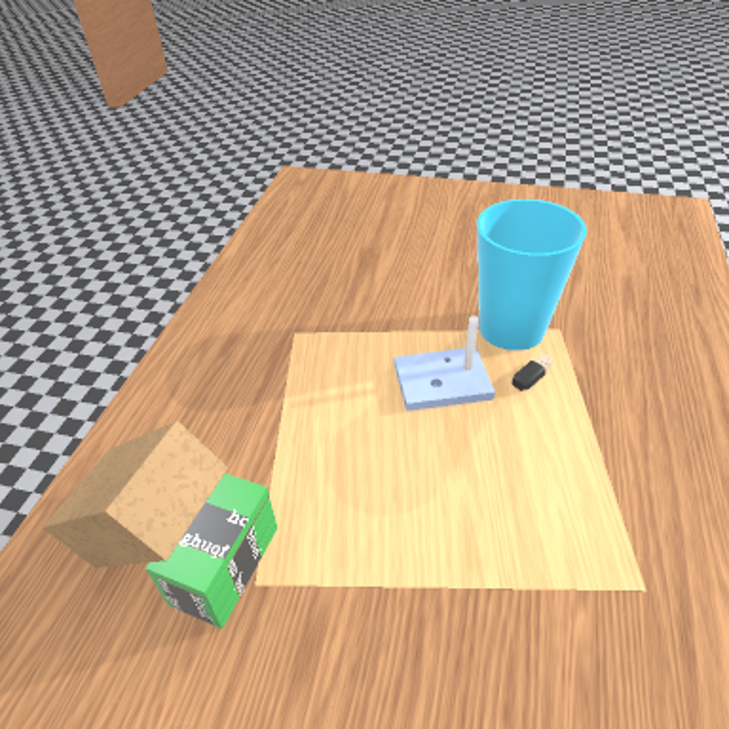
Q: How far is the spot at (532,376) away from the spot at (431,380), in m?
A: About 0.09 m
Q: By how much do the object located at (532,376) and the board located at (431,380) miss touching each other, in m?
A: About 0.02 m
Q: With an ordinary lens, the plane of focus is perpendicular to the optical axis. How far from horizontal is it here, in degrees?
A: About 46 degrees
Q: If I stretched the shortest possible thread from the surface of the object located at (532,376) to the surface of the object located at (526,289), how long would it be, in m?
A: About 0.02 m
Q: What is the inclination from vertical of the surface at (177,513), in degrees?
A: About 39 degrees
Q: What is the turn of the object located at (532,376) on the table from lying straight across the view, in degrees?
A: About 44 degrees
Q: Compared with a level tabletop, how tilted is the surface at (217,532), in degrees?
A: About 0 degrees
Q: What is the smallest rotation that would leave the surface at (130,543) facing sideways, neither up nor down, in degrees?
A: About 0 degrees
